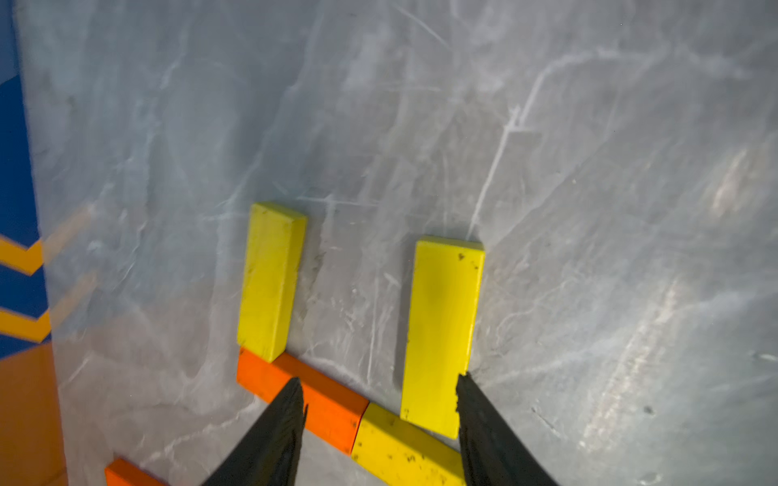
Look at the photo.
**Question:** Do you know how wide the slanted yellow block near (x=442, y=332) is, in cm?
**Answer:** 2.9cm

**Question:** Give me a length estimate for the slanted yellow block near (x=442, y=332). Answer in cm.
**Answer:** 9.2cm

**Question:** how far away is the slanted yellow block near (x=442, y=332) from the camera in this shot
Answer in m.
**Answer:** 0.127m

